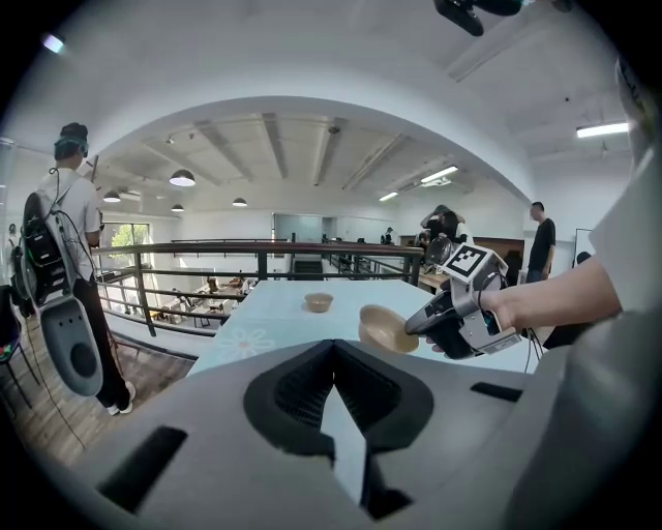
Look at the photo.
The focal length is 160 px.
Question: Tell me the distance between the camera and pixel column 280, row 251. In feet, please. Roughly is fine.
Answer: Approx. 3ft

Question: From pixel column 273, row 206, how far is pixel column 280, row 251? In feet, please. Roughly is fine.
Answer: Approx. 17ft

Question: Work out how far pixel column 251, row 139 is from the camera's viewpoint. In feet, please. Roughly is fine.
Answer: Approx. 11ft

Question: Find the distance between pixel column 273, row 206 and the camera. In feet, please. Roughly is fine.
Answer: Approx. 18ft

